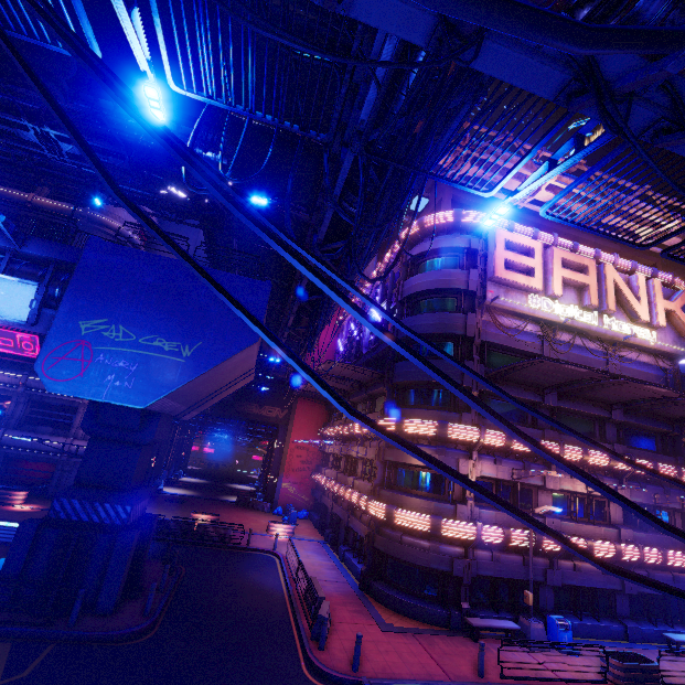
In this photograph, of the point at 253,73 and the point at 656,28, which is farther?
the point at 253,73

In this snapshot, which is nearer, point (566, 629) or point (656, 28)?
point (656, 28)

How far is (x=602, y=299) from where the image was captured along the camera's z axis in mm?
22553

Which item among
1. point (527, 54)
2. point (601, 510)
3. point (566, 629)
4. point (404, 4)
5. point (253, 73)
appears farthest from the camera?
point (601, 510)

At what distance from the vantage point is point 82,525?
45.3 ft

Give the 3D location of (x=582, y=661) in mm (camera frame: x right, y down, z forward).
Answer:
(10604, 14054, 15528)

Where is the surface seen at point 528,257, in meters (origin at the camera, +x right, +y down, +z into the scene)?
(11.34, -5.15, 21.53)

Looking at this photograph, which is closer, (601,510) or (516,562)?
(516,562)

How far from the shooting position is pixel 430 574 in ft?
58.7

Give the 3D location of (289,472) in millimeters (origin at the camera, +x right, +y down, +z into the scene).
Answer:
(-5822, 14374, 38841)

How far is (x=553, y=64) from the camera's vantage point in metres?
4.66

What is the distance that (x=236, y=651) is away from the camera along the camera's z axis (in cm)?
1234

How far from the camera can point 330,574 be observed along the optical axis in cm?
2132

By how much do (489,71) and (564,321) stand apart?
2064 cm

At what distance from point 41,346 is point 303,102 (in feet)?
42.0

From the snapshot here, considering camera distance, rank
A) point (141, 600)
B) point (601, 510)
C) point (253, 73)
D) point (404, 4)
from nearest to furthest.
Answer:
point (404, 4)
point (253, 73)
point (141, 600)
point (601, 510)

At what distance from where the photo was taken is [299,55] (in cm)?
533

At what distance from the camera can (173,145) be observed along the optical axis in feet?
3.39

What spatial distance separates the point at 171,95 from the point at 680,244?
8387 centimetres

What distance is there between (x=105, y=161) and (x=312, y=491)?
34.3 metres

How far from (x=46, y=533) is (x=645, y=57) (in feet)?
65.5

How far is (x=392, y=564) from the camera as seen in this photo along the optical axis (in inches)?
754

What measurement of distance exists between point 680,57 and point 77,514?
782 inches
